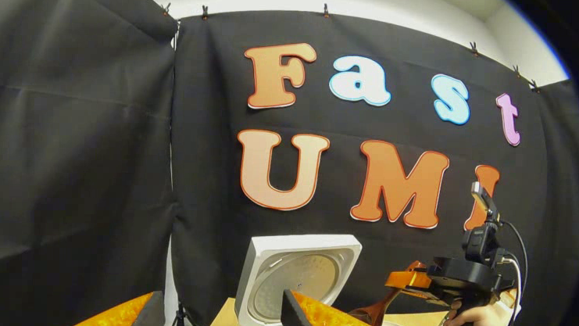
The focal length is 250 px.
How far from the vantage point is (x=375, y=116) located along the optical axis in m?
0.895

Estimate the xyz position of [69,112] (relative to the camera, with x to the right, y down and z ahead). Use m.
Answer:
(-0.547, -0.180, 0.453)

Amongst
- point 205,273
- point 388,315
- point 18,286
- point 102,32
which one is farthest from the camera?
point 205,273

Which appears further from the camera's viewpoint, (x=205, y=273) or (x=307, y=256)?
(x=205, y=273)

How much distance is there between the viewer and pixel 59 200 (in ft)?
1.361

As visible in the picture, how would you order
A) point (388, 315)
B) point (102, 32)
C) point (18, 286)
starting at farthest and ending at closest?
point (388, 315), point (102, 32), point (18, 286)

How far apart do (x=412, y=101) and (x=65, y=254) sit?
50.51 inches

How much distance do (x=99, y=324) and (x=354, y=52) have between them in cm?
109.9

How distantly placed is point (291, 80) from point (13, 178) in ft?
3.151

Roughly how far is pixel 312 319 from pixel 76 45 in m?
0.821

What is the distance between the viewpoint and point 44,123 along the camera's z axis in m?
0.370

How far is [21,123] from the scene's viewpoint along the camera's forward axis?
0.302 m

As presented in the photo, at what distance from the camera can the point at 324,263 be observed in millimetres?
456

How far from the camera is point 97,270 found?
0.515 meters

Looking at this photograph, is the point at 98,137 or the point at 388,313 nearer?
the point at 98,137

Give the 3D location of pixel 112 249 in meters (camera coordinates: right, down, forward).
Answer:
(-0.550, 0.308, 0.598)

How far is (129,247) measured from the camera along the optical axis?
2.259ft

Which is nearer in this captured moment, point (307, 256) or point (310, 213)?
point (307, 256)

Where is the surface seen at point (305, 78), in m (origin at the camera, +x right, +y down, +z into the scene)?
(0.080, -0.372, 0.932)

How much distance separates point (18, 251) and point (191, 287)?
2.756 ft

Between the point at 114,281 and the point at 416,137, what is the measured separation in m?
1.228

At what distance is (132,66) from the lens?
0.711 metres

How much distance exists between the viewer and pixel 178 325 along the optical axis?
3.135ft
